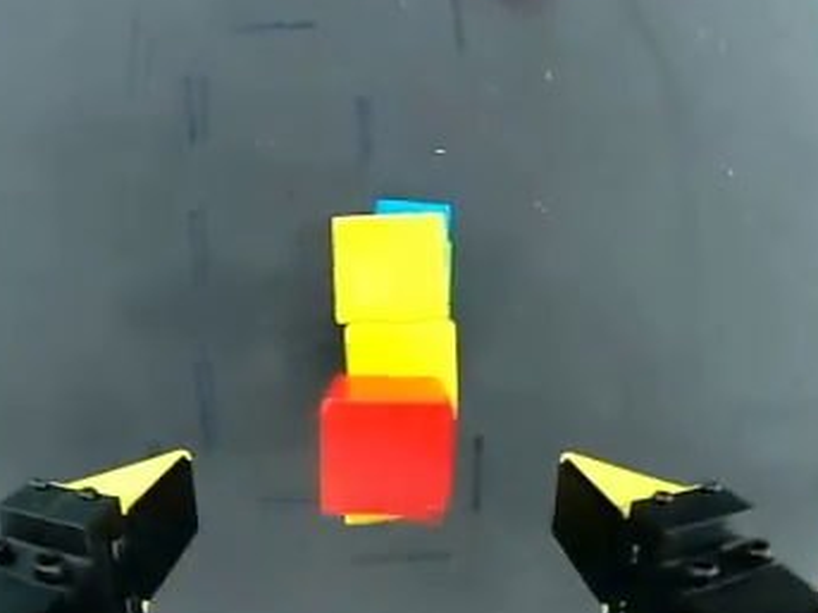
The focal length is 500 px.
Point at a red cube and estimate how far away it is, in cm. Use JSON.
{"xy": [385, 428], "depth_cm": 10.9}
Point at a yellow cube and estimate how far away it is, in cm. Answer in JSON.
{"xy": [389, 256], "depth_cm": 13.8}
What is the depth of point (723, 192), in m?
0.223
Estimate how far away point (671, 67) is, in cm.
22.2
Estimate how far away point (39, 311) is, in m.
0.229
